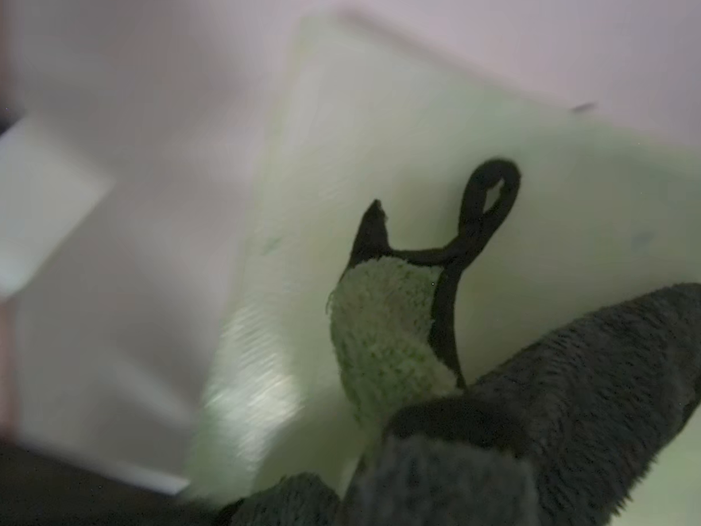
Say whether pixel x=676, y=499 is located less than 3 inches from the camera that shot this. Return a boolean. false
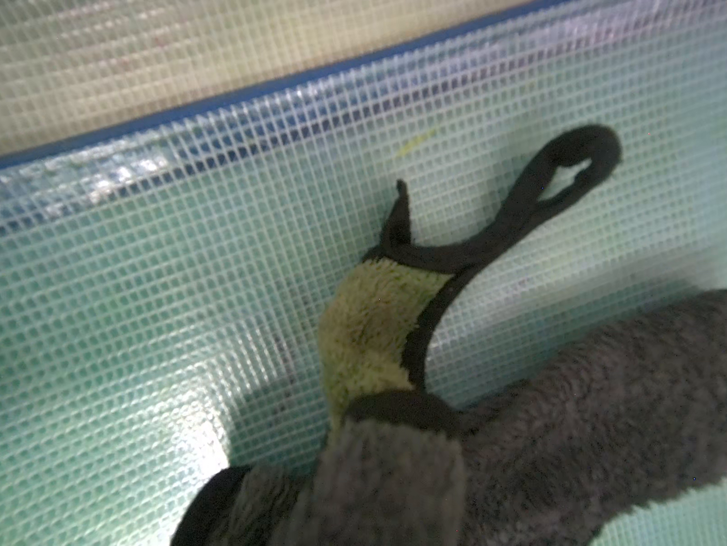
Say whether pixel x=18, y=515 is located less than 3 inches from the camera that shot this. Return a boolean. false
